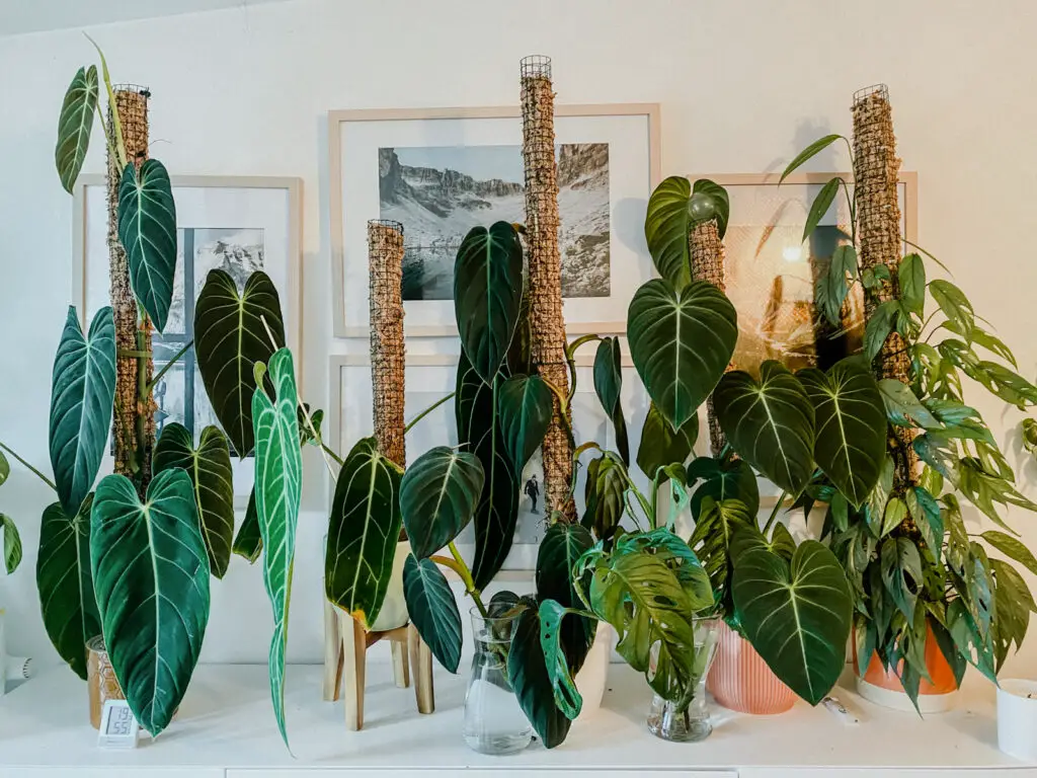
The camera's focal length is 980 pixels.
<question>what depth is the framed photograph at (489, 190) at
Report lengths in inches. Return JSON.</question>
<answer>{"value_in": 66.2}</answer>
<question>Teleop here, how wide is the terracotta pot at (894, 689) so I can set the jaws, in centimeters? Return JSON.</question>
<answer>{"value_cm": 14.5}</answer>
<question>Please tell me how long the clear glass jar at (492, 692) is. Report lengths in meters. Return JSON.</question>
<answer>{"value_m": 0.189}</answer>
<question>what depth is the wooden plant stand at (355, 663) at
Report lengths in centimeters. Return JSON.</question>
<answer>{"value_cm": 140.3}</answer>
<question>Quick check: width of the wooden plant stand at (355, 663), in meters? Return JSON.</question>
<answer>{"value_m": 0.166}</answer>
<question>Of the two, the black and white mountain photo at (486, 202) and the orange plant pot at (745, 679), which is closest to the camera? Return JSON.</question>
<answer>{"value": "orange plant pot"}</answer>
